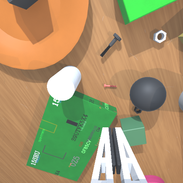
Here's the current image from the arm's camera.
Prompt: If you stretched a string from the cylinder seen at <64, 83> straight to the block seen at <133, 130>, how long would it be? (Unit: centimetres)
Response: I'd say 14.7 centimeters.

Prompt: Tell me how far into the scene the nut seen at <137, 112> sits, measured from the camera. (Unit: centimetres)
Response: I'd say 25.1 centimeters.

Prompt: In this picture, how far from the camera is the ball seen at <148, 94>? (Unit: centimetres)
Response: Somewhere near 18.4 centimeters.

Prompt: the depth at pixel <68, 179>? (Unit: centimetres)
Response: 34.6 centimeters or so.

